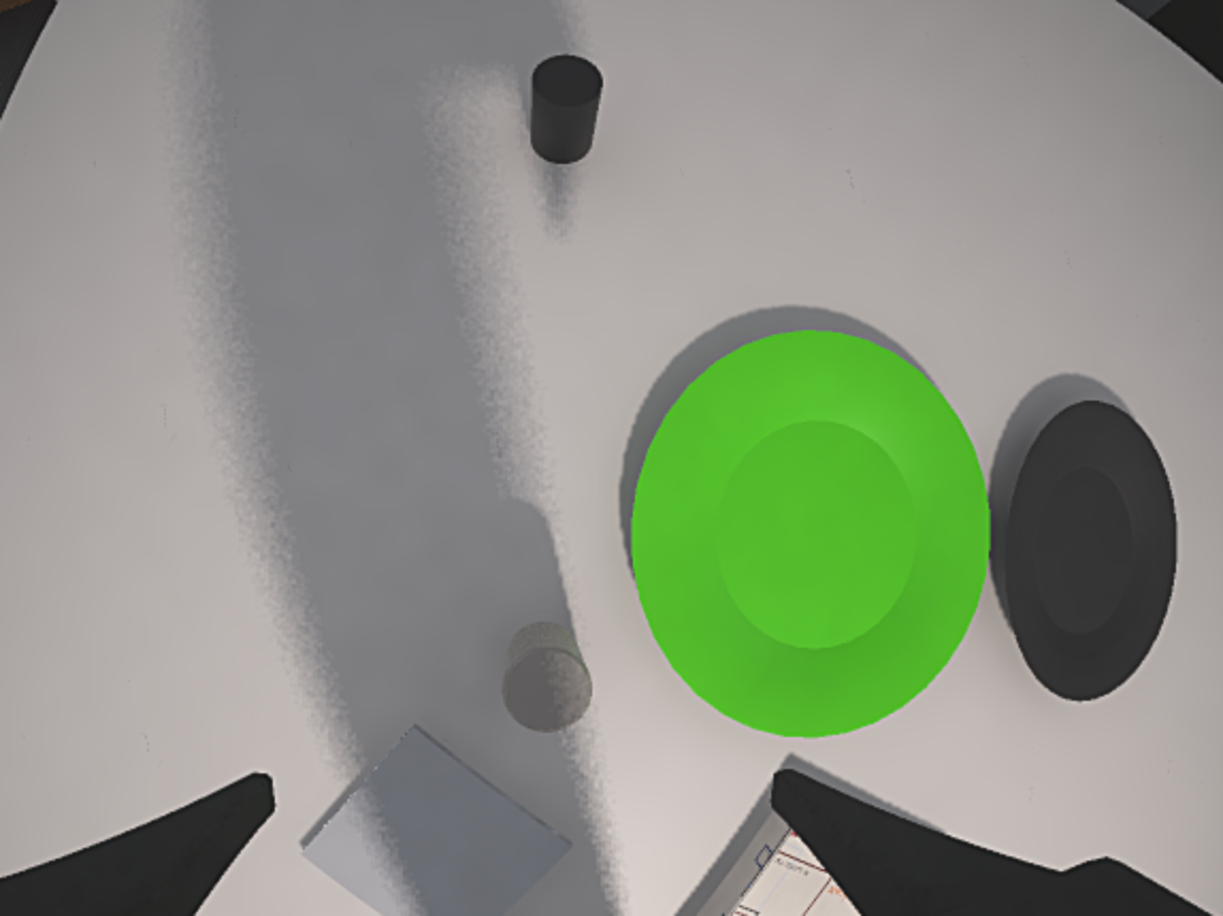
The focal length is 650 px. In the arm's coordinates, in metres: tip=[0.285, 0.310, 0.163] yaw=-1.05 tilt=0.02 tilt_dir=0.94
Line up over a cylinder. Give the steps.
Cylinder: pixel (546, 678)
Spot straight below the gripper: (524, 670)
Offset right in the picture ≈ 0.008 m
Offset up in the picture ≈ -0.004 m
Picture right, in the arm's axes = (cos(yaw), sin(yaw)) = (cos(-1.05), sin(-1.05)) = (0.498, -0.867)
Picture up, in the arm's axes = (-sin(yaw), cos(yaw)) = (0.867, 0.498)
Move = offset right · picture right + offset up · picture up = 0.008 · (0.498, -0.867) + (-0.004) · (0.867, 0.498) = (0.001, -0.009) m
Goal = tip + move = (0.285, 0.310) + (0.001, -0.009) = (0.286, 0.301) m
Distance to move = √(0.001² + (-0.009)²) = 0.009 m
Lined up already (within 0.02 m)? 0.009 < 0.02, so yes
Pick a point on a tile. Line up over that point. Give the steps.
Tile: pixel (435, 846)
Spot straight below the gripper: (524, 670)
Offset right in the picture ≈ -0.045 m
Offset up in the picture ≈ -0.107 m
Picture right, in the arm's axes = (cos(yaw), sin(yaw)) = (cos(-1.05), sin(-1.05)) = (0.498, -0.867)
Picture up, in the arm's axes = (-sin(yaw), cos(yaw)) = (0.867, 0.498)
Move = offset right · picture right + offset up · picture up = -0.045 · (0.498, -0.867) + (-0.107) · (0.867, 0.498) = (-0.115, -0.014) m
Goal = tip + move = (0.285, 0.310) + (-0.115, -0.014) = (0.170, 0.296) m
Distance to move = √((-0.115)² + (-0.014)²) = 0.116 m
Lined up already (within 0.02 m)? 0.116 ≥ 0.02, so no
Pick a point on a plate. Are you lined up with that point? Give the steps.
Plate: pixel (810, 533)
Spot straight below the gripper: (524, 670)
Offset right in the picture ≈ 0.139 m
Offset up in the picture ≈ 0.048 m
Picture right, in the arm's axes = (cos(yaw), sin(yaw)) = (cos(-1.05), sin(-1.05)) = (0.498, -0.867)
Picture up, in the arm's axes = (-sin(yaw), cos(yaw)) = (0.867, 0.498)
Move = offset right · picture right + offset up · picture up = 0.139 · (0.498, -0.867) + 0.048 · (0.867, 0.498) = (0.111, -0.097) m
Goal = tip + move = (0.285, 0.310) + (0.111, -0.097) = (0.396, 0.213) m
Distance to move = √(0.111² + (-0.097)²) = 0.147 m
Lined up (within 0.02 m)? 0.147 ≥ 0.02, so no
